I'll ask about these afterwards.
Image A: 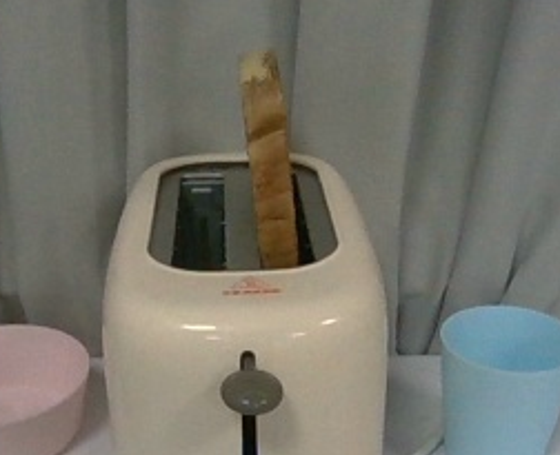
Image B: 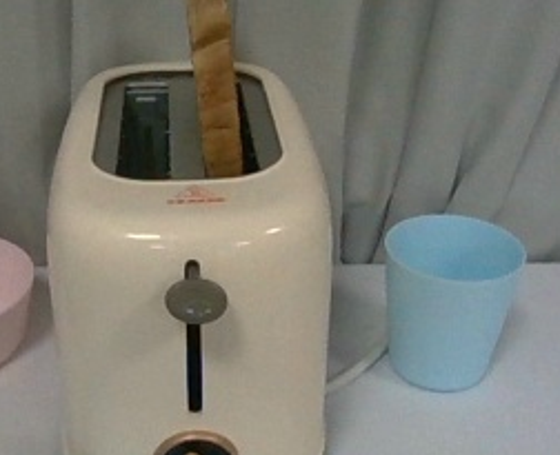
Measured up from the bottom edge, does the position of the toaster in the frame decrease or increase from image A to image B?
Increase.
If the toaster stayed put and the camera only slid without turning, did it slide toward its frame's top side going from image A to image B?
No.
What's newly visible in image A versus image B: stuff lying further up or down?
Up.
